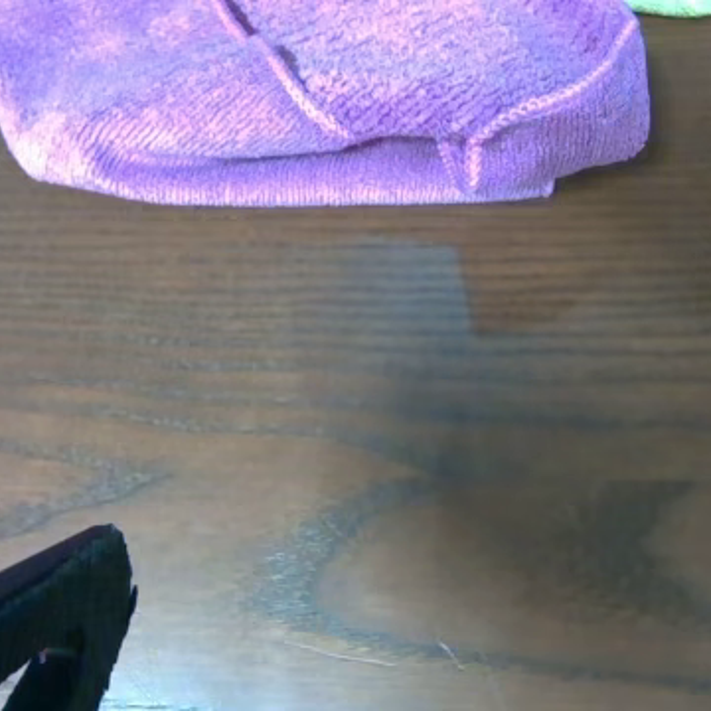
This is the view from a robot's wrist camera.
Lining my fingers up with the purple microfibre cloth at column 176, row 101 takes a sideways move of 8 cm left.
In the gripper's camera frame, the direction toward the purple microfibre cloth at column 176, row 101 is up.
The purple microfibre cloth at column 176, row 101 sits 19 cm from the camera.
